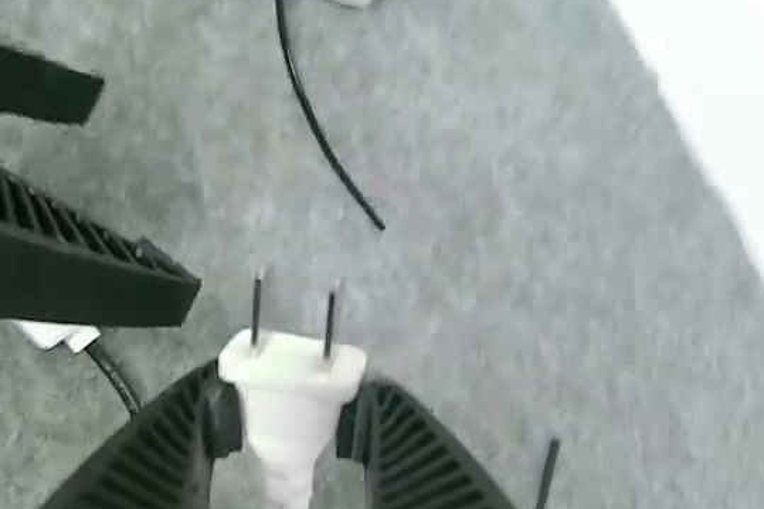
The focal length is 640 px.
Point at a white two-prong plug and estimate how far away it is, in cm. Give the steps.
Pixel: (294, 382)
Opposite edges: (222, 379), (336, 424)
Size in pixels = √((336 - 222)² + (424 - 379)²) = 123 px
Real size ≈ 2.1 cm
Depth = focal length × real size / size in pixels = 640 × 2.1 / 123 = 10.9 cm
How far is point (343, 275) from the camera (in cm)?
30.7
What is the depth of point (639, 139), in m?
0.419
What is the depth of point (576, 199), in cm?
38.5
